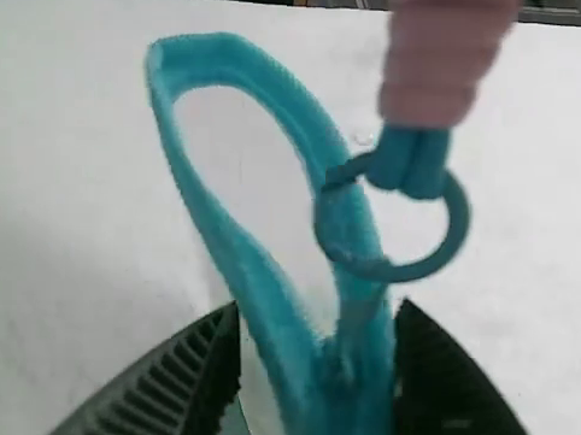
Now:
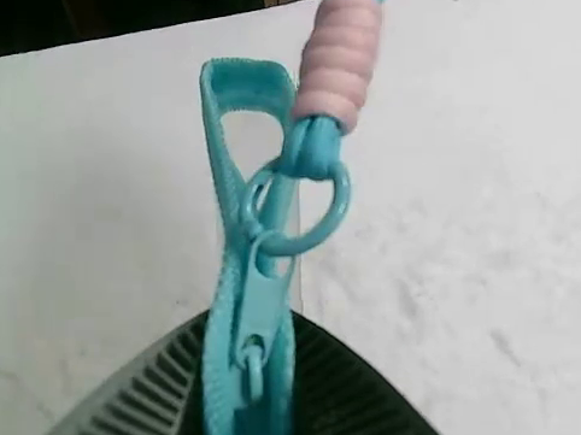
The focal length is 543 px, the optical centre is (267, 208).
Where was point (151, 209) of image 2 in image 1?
[129, 178]
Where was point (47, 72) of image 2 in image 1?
[45, 4]
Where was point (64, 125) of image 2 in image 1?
[52, 66]
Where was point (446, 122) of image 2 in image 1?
[456, 157]
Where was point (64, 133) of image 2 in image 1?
[50, 74]
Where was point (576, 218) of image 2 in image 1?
[567, 287]
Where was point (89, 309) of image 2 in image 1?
[40, 274]
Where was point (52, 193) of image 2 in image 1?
[23, 137]
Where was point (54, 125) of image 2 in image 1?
[41, 63]
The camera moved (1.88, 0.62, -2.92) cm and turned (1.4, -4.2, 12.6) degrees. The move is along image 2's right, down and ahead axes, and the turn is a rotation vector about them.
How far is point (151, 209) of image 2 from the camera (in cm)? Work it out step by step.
Match in image 1: (129, 178)
Lens distortion: small
With the camera's turn undone = (129, 178) rotated by (-1.4, 4.2, -12.6) degrees = (169, 218)
Shift in x = 169 − 151 = 18 px
Pixels from centre = 169 − 267 = -98 px
Depth = (focal length × move right − pixels from centre × move ahead) ÷ shift = (543 × 1.88 − (-98) × (-2.92)) ÷ 18 = (1020.84 − 286.16) ÷ 18 = 734.68 ÷ 18 = 40.8 cm
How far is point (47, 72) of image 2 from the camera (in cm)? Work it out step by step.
Match in image 1: (45, 4)
Lens distortion: small
With the camera's turn undone = (45, 4) rotated by (-1.4, 4.2, -12.6) degrees = (56, 71)
Shift in x = 56 − 47 = 9 px, too small to triangulate
Estimated depth ≈ 49.3 cm
